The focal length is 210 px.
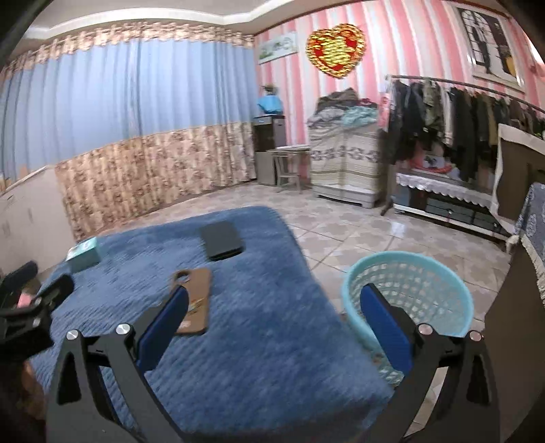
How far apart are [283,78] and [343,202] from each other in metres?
2.043

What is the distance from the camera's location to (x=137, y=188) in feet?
6.930

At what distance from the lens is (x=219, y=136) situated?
2.733m

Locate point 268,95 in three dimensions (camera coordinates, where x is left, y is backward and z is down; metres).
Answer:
(0.073, -2.658, -1.863)

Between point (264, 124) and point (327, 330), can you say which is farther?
point (264, 124)

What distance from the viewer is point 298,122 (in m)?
2.719

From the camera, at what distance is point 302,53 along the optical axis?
2180 millimetres

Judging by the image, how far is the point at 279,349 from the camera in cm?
23.1

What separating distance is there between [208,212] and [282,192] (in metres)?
0.998

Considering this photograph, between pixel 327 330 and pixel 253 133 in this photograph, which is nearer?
pixel 327 330

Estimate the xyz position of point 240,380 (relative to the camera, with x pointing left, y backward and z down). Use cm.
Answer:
(3.9, -19.2, 18.2)

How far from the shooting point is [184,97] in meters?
2.197

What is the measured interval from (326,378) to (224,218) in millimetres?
493

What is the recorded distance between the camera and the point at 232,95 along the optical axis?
2.633 metres

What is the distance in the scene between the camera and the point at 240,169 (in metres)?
3.124

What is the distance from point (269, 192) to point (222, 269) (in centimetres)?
239.7

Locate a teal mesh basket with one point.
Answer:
[409, 289]
